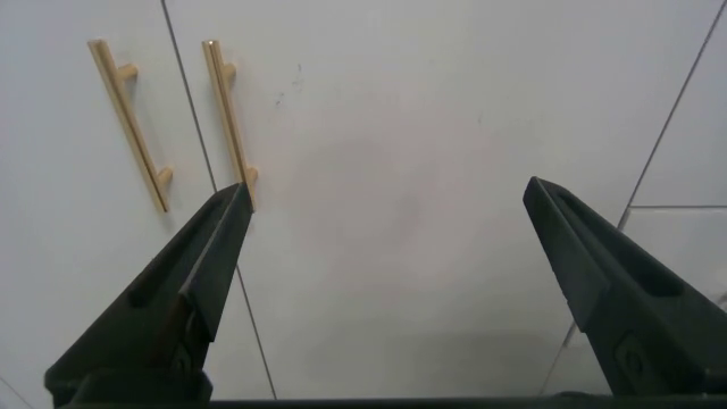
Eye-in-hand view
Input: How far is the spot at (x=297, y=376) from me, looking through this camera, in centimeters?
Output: 53.2 cm
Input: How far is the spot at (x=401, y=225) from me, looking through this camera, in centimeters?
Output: 36.3 cm
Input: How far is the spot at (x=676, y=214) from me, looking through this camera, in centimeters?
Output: 35.2 cm
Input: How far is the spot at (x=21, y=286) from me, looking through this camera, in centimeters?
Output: 41.5 cm
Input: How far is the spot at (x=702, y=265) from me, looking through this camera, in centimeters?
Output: 39.0 cm
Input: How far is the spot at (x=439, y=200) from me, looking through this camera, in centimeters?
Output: 34.5 cm
